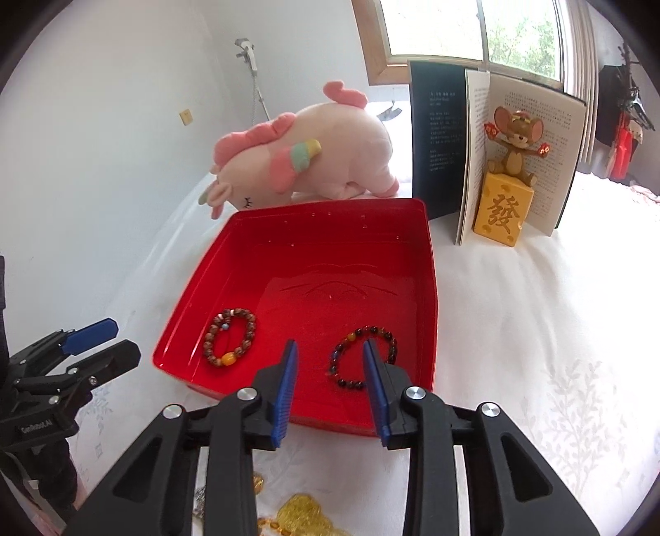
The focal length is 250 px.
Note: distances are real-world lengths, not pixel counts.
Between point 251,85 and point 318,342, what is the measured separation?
1.73 meters

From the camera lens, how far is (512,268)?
0.25 metres

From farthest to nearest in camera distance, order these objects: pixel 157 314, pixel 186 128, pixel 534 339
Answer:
pixel 186 128, pixel 157 314, pixel 534 339

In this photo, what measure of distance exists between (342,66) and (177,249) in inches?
60.04

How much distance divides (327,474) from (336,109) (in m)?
0.43

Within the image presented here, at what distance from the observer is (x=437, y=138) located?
0.778 feet

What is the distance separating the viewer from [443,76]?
0.18 meters

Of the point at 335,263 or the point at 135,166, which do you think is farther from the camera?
the point at 135,166

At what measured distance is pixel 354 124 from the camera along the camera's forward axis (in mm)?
302

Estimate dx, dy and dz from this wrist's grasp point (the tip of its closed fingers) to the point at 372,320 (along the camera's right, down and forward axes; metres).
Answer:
(0.042, 0.004, 0.125)

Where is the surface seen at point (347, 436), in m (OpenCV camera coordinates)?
(0.015, 0.133, 0.187)

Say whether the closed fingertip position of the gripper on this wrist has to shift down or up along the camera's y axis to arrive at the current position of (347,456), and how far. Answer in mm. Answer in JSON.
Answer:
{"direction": "down", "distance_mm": 111}

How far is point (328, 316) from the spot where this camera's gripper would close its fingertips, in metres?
0.14

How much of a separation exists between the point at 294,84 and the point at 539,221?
1.63 metres

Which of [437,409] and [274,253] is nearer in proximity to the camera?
[437,409]

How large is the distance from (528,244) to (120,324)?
67.6cm

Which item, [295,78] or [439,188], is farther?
[295,78]

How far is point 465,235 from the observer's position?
0.28 metres

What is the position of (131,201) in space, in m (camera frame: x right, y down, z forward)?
(-0.925, -0.373, 0.869)

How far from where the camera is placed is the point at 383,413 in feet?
0.24

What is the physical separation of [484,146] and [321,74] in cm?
153.4

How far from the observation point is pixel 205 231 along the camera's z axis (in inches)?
17.54

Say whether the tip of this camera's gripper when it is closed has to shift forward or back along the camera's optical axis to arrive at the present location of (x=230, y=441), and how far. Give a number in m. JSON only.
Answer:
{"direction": "back", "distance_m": 0.074}

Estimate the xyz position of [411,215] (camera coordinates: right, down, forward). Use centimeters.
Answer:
(9.3, -7.4, 27.0)

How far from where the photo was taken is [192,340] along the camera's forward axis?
25.9cm

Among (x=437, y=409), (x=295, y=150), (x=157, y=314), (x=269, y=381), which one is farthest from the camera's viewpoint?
(x=157, y=314)

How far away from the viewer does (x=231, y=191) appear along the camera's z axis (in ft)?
1.08
